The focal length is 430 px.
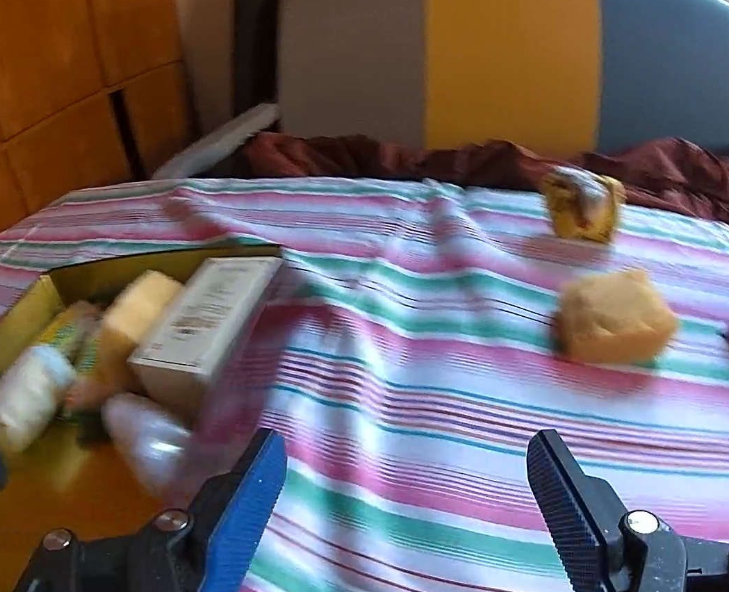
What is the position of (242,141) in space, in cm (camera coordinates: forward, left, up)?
(87.1, 27.1, 33.9)

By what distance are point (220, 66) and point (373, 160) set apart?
104.0 cm

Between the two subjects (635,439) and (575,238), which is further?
(575,238)

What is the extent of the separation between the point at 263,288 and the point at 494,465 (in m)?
0.153

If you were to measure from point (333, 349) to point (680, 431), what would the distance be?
8.32 inches

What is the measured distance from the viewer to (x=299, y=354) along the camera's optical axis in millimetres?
261

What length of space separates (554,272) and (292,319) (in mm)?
197

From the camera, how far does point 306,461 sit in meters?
0.199

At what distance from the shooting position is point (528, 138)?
2.731 feet

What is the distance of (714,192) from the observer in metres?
0.471

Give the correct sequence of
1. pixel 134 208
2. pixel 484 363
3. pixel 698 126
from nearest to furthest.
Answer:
pixel 484 363 < pixel 134 208 < pixel 698 126

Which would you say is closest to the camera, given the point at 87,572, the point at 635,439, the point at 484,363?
the point at 87,572

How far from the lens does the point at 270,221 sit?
417 millimetres

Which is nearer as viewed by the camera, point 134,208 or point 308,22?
point 134,208

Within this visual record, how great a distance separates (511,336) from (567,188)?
0.493ft

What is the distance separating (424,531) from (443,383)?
0.089m

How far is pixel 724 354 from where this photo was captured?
218 mm

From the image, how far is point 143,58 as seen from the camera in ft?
3.452

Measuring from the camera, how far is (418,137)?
0.916 meters

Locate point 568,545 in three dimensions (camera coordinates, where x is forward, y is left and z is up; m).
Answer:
(0.070, -0.042, -0.052)

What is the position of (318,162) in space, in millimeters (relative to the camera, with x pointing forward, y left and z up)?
(578, 66, 186)

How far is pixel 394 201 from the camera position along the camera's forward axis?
16.29 inches
